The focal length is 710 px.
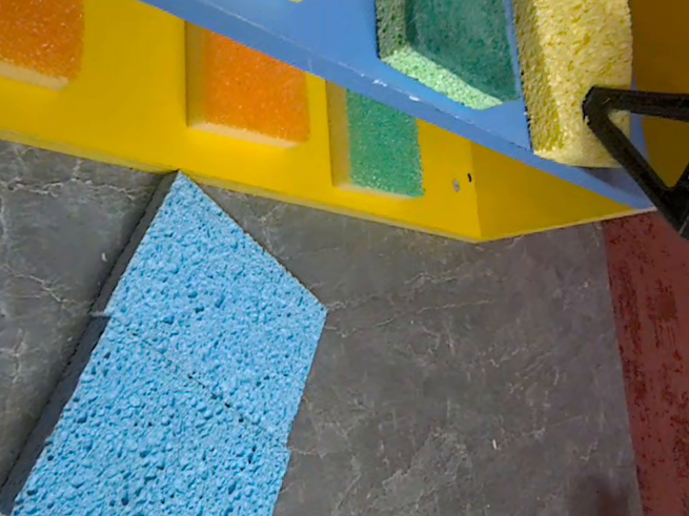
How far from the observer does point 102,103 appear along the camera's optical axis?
0.31m

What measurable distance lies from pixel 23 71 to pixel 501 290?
0.42 m

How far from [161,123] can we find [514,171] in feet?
0.98

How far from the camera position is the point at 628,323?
0.83 metres

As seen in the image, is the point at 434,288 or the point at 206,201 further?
the point at 434,288

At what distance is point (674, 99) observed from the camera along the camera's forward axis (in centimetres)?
34.2

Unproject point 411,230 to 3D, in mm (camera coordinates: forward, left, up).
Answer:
(509, -47, 21)

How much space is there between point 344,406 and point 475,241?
0.19m

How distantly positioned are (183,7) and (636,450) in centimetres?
77.0

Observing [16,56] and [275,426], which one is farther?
[275,426]

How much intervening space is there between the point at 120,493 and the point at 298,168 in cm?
18.4

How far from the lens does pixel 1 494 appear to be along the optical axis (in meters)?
0.28

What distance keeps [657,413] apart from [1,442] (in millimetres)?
706

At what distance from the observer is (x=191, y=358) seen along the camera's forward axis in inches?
13.31

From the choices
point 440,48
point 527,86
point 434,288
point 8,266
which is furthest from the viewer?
point 434,288

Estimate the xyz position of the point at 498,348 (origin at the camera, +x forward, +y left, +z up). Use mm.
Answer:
(578, -119, -61)

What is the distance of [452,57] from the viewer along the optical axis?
25.6 centimetres

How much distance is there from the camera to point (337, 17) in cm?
23.7

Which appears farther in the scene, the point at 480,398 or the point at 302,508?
the point at 480,398

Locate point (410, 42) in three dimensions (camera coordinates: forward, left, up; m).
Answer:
(0.243, -0.023, 0.072)

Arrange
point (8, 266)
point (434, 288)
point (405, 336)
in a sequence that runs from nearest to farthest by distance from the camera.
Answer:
1. point (8, 266)
2. point (405, 336)
3. point (434, 288)

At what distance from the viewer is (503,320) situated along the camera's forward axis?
0.59 meters

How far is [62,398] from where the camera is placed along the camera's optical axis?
0.29 m
